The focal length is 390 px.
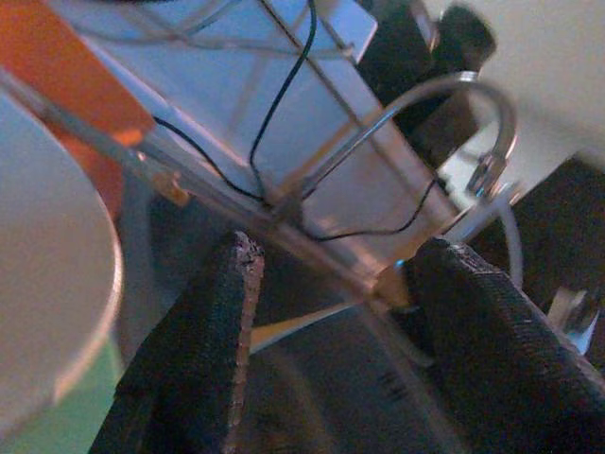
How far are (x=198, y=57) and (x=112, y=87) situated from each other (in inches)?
6.69

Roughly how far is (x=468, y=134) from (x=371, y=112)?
16.6cm

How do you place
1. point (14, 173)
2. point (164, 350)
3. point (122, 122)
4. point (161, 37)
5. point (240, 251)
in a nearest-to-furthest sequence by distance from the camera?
point (164, 350)
point (240, 251)
point (14, 173)
point (122, 122)
point (161, 37)

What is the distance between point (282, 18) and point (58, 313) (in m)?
0.404

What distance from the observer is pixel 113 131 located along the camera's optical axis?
0.271m

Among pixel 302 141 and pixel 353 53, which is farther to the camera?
pixel 302 141

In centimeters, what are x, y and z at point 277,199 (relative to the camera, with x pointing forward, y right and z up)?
(59.5, -4.3, 4.8)

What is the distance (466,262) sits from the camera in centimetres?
8.2

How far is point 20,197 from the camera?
5.39 inches

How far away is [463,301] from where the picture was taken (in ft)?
0.250

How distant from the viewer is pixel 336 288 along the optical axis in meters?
0.633

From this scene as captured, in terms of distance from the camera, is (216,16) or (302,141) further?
(302,141)

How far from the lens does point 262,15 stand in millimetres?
418

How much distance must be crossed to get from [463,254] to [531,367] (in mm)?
30

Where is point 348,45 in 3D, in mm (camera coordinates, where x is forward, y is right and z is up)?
(452, 51, 218)

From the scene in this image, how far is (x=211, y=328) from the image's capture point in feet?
0.217

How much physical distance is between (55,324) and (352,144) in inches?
18.71

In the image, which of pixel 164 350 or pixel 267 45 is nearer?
pixel 164 350

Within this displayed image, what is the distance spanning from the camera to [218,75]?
0.452 meters

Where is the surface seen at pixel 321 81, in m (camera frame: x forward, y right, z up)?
(0.499, 0.022, 0.193)

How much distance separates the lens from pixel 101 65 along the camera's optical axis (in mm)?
287

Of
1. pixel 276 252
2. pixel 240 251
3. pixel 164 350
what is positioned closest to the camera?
pixel 164 350

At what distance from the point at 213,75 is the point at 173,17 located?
0.242ft
